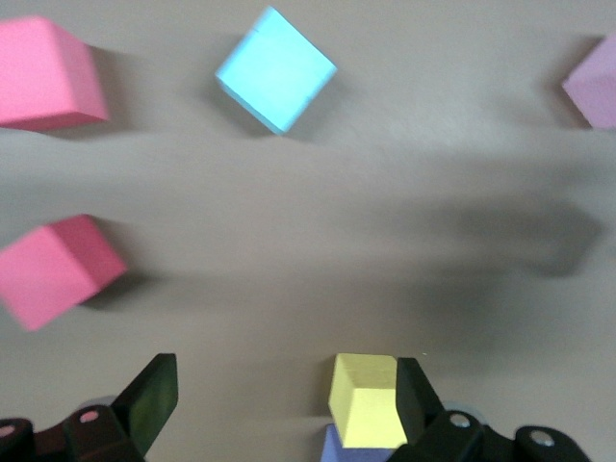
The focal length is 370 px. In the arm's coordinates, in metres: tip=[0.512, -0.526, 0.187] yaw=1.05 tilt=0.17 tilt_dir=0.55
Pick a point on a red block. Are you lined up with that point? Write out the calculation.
Red block: pixel (63, 262)
Going straight down, the gripper lands at: (269, 267)
Offset right in the picture ~ -0.149 m
Offset up in the picture ~ 0.027 m
Picture right, in the arm's axes = (cos(yaw), sin(yaw)) = (cos(1.05), sin(1.05)) = (0.498, 0.867)
Picture up, in the arm's axes = (-sin(yaw), cos(yaw)) = (-0.867, 0.498)
Move = offset right * picture right + offset up * picture up = -0.149 * (0.498, 0.867) + 0.027 * (-0.867, 0.498) = (-0.098, -0.116) m
Goal = tip + move = (0.512, -0.526) + (-0.098, -0.116) = (0.414, -0.642) m
Length of the move = sqrt((-0.098)**2 + (-0.116)**2) = 0.152 m
Lined up (within 0.02 m)? 0.152 >= 0.02, so no
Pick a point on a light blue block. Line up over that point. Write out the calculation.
Light blue block: pixel (274, 72)
Going straight down, the gripper lands at: (269, 267)
Offset right in the picture ~ 0.008 m
Offset up in the picture ~ 0.159 m
Picture right, in the arm's axes = (cos(yaw), sin(yaw)) = (cos(1.05), sin(1.05)) = (0.498, 0.867)
Picture up, in the arm's axes = (-sin(yaw), cos(yaw)) = (-0.867, 0.498)
Move = offset right * picture right + offset up * picture up = 0.008 * (0.498, 0.867) + 0.159 * (-0.867, 0.498) = (-0.134, 0.086) m
Goal = tip + move = (0.512, -0.526) + (-0.134, 0.086) = (0.378, -0.440) m
Length of the move = sqrt((-0.134)**2 + 0.086**2) = 0.159 m
Lined up before the move (within 0.02 m)? 0.159 >= 0.02, so no
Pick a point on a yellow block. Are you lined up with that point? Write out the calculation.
Yellow block: pixel (362, 397)
Going straight down, the gripper lands at: (269, 267)
Offset right in the picture ~ 0.075 m
Offset up in the picture ~ -0.107 m
Picture right, in the arm's axes = (cos(yaw), sin(yaw)) = (cos(1.05), sin(1.05)) = (0.498, 0.867)
Picture up, in the arm's axes = (-sin(yaw), cos(yaw)) = (-0.867, 0.498)
Move = offset right * picture right + offset up * picture up = 0.075 * (0.498, 0.867) + (-0.107) * (-0.867, 0.498) = (0.130, 0.012) m
Goal = tip + move = (0.512, -0.526) + (0.130, 0.012) = (0.642, -0.514) m
Length of the move = sqrt(0.130**2 + 0.012**2) = 0.131 m
Lined up (within 0.02 m)? 0.131 >= 0.02, so no
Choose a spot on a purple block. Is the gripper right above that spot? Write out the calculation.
Purple block: pixel (589, 86)
Going straight down, the gripper lands at: (269, 267)
Offset right in the picture ~ 0.298 m
Offset up in the picture ~ 0.160 m
Picture right, in the arm's axes = (cos(yaw), sin(yaw)) = (cos(1.05), sin(1.05)) = (0.498, 0.867)
Picture up, in the arm's axes = (-sin(yaw), cos(yaw)) = (-0.867, 0.498)
Move = offset right * picture right + offset up * picture up = 0.298 * (0.498, 0.867) + 0.160 * (-0.867, 0.498) = (0.010, 0.338) m
Goal = tip + move = (0.512, -0.526) + (0.010, 0.338) = (0.522, -0.188) m
Length of the move = sqrt(0.010**2 + 0.338**2) = 0.338 m
Lined up (within 0.02 m)? 0.338 >= 0.02, so no
